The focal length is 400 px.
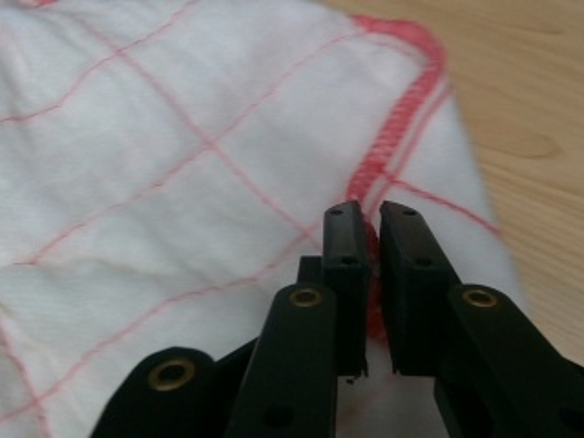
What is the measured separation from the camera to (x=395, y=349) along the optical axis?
7.8 cm

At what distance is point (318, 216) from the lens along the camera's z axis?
0.106 m

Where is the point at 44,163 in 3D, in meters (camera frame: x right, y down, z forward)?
(-0.082, -0.019, 0.141)

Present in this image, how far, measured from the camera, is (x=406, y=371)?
0.076m

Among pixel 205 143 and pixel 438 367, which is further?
pixel 205 143

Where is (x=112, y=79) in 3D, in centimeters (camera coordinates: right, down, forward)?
(-6.4, -5.0, 14.9)

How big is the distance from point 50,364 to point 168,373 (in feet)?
0.214

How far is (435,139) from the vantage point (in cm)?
11.3

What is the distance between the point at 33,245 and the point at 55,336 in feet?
0.101

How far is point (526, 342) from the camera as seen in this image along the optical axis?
0.058m

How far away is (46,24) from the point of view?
0.536 feet

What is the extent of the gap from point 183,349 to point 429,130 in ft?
0.296

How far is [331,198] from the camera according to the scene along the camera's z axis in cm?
10.9

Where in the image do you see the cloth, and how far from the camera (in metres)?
(126, 183), 0.119 metres

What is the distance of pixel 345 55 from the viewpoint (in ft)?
0.458

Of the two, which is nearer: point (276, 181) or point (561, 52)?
point (276, 181)

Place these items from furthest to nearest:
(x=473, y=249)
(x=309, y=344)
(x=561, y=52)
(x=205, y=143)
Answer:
1. (x=561, y=52)
2. (x=205, y=143)
3. (x=473, y=249)
4. (x=309, y=344)

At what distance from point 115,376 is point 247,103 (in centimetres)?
8.7
